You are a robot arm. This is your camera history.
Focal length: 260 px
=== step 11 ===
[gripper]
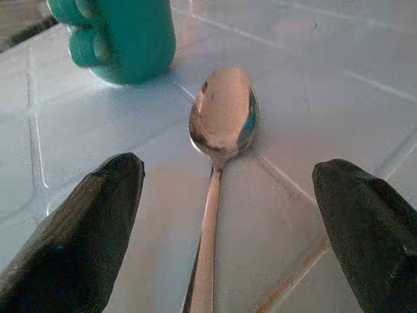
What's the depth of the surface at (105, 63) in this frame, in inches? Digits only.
6.9
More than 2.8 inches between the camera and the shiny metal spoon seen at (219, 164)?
Yes.
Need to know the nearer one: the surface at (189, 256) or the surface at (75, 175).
surface at (189, 256)
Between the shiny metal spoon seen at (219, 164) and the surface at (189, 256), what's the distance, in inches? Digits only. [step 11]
2.0
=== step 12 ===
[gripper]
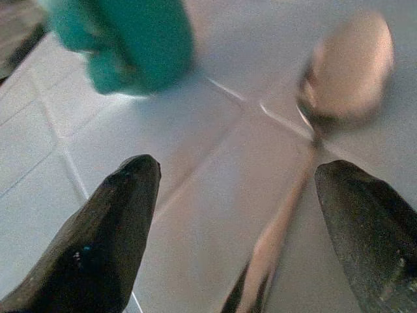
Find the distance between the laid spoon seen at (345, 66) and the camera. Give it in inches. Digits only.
4.8
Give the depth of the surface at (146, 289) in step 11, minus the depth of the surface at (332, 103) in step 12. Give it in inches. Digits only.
-1.0
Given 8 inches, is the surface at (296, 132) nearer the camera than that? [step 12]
Yes.
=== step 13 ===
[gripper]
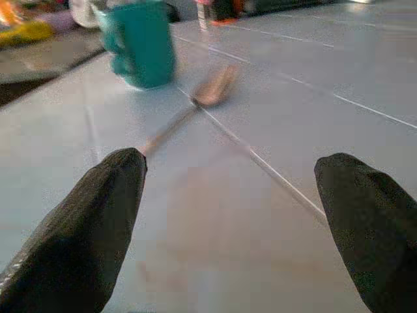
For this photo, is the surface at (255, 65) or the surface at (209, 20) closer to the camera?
surface at (255, 65)
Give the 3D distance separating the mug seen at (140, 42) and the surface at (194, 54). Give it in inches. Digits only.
6.5
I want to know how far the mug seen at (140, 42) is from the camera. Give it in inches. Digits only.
11.5
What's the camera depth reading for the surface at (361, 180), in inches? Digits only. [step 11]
3.0
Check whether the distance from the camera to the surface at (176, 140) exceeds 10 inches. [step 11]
No.
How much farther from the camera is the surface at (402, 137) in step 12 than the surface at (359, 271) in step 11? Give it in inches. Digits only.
1.4
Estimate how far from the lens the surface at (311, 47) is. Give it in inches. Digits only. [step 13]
14.4
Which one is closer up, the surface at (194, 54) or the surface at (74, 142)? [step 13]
surface at (74, 142)
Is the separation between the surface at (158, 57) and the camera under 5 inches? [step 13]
No.
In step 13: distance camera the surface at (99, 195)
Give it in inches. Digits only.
2.6
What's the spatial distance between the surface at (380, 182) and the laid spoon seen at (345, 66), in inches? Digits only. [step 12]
2.8
